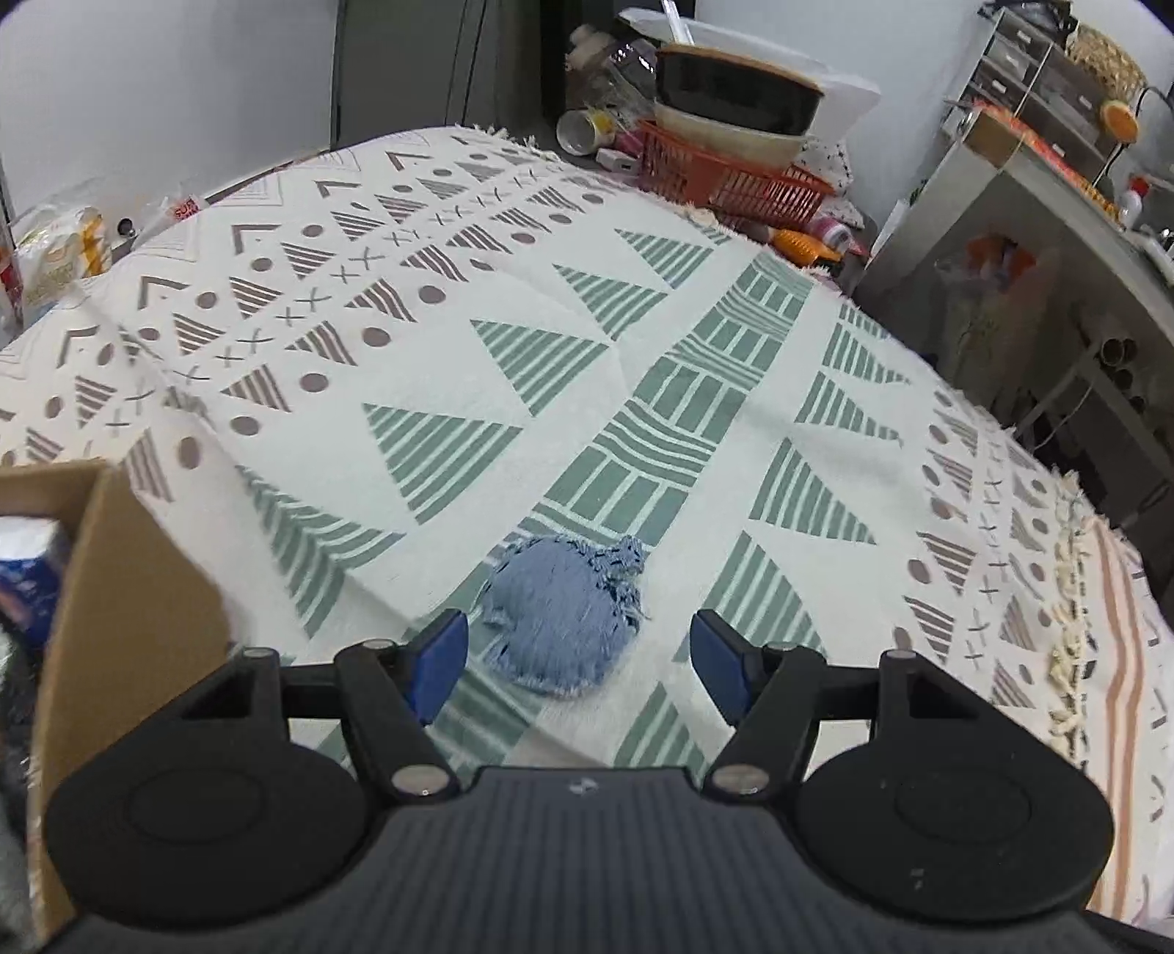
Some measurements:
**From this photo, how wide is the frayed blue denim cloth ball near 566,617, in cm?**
5.8 cm.

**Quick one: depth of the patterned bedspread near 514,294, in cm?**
31.5 cm.

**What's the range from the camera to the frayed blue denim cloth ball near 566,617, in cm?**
17.8 cm.

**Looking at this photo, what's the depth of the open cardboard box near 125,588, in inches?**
4.1 in.

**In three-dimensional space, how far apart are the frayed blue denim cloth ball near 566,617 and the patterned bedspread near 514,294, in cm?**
21.3 cm.

